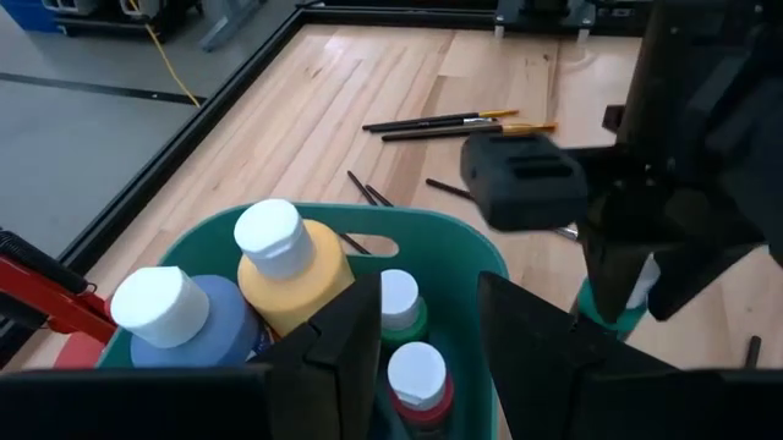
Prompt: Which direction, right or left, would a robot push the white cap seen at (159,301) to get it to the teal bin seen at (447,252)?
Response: right

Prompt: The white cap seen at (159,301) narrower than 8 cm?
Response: yes

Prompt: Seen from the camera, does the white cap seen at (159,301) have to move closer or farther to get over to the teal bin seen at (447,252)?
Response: farther

